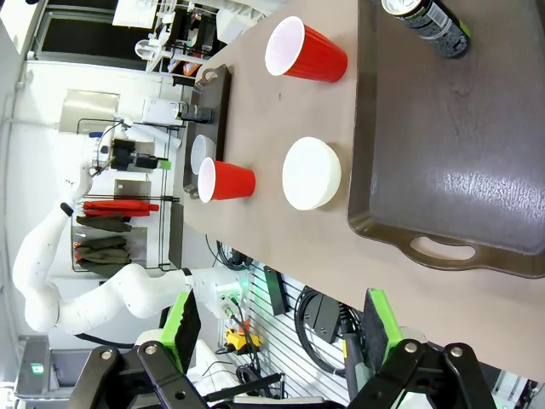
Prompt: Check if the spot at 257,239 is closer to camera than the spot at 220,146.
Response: Yes

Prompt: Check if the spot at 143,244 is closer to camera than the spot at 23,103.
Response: No

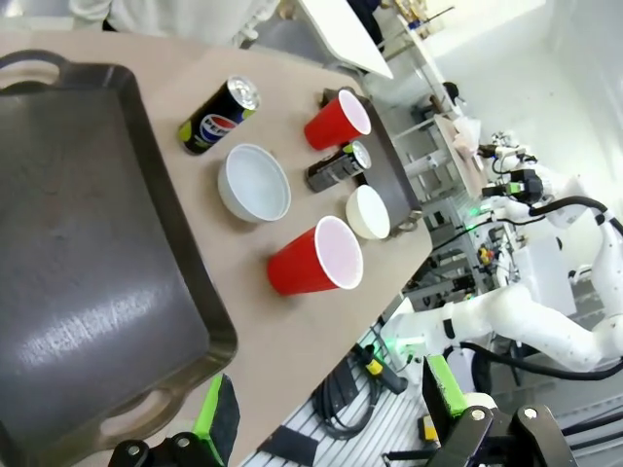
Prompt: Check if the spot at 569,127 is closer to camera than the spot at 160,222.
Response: No

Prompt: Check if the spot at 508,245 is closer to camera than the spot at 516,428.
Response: No

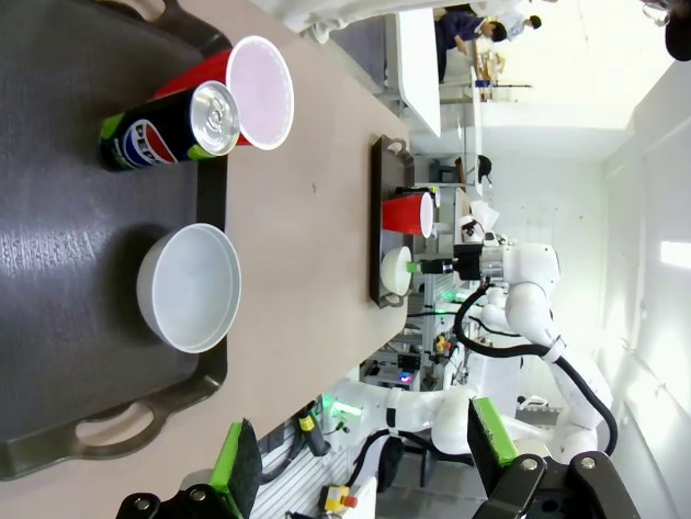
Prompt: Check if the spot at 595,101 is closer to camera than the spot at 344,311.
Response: No

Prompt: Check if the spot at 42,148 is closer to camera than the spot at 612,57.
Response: Yes

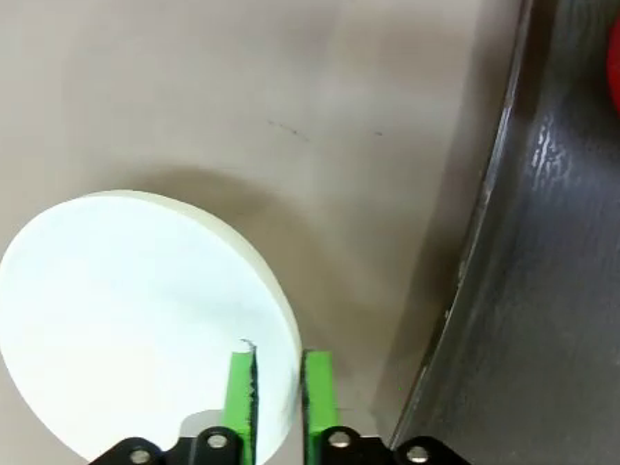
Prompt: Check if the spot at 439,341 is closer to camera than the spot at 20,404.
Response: Yes

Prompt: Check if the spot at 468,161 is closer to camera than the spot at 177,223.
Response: No

